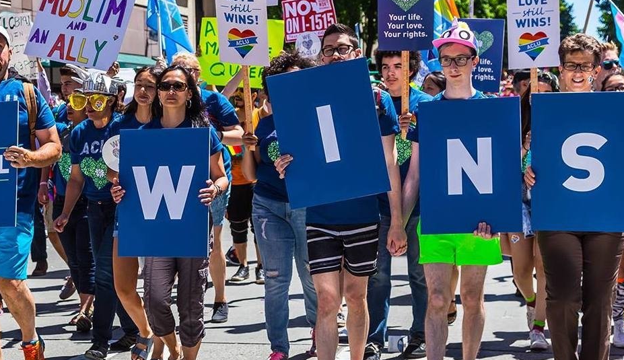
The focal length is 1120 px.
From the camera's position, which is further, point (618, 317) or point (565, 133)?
point (618, 317)

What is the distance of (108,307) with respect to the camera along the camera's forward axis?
7645 millimetres

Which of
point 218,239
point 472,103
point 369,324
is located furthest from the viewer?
point 218,239

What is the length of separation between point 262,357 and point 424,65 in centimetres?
451

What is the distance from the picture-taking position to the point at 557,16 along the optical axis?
1170cm

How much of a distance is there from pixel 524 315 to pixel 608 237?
10.8 feet

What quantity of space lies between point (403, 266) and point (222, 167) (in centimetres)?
609

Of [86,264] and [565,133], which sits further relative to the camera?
[86,264]

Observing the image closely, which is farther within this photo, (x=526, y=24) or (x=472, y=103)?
(x=526, y=24)

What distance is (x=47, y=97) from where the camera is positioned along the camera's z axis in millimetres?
10528

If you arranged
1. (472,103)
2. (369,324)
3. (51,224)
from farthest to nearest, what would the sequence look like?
(51,224) > (369,324) > (472,103)

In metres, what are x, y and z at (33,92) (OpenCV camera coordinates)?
(-1.71, -0.54, 6.87)

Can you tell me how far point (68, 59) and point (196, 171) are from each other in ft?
8.68

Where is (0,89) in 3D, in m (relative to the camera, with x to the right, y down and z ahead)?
(-1.90, -0.55, 6.78)

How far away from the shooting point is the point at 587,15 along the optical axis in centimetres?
1176

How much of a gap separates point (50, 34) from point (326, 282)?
3765 mm

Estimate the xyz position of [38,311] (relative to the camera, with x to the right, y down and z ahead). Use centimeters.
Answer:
(-239, 115, 976)

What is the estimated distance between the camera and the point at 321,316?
243 inches

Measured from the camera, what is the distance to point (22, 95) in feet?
22.4

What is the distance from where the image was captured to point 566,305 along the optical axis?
6.16 meters

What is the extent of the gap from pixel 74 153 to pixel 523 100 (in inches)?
124

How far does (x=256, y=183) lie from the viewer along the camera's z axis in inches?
294

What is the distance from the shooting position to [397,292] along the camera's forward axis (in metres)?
10.7
